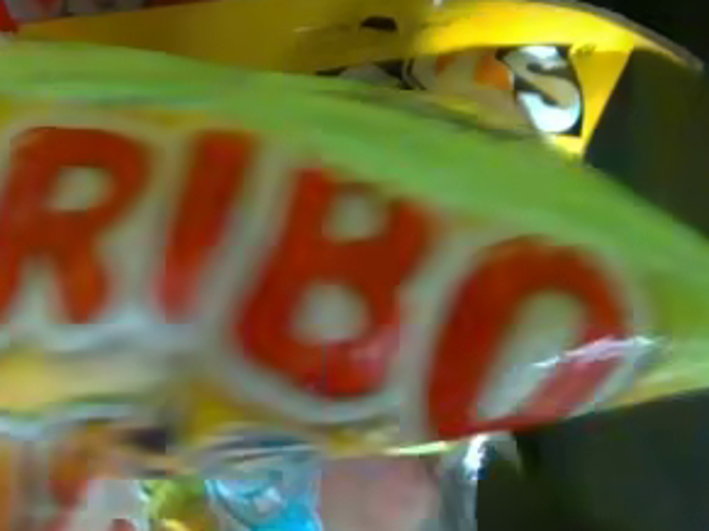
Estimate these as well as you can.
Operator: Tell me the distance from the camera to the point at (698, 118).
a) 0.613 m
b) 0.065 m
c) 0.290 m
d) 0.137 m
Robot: d
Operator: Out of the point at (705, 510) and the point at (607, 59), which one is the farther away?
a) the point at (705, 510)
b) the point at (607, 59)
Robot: b
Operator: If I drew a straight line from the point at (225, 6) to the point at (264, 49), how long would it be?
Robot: 0.010 m
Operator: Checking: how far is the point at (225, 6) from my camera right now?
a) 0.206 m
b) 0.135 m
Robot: b
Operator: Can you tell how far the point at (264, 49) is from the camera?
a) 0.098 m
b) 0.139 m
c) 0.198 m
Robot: b
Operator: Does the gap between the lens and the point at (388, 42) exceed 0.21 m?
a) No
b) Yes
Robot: a
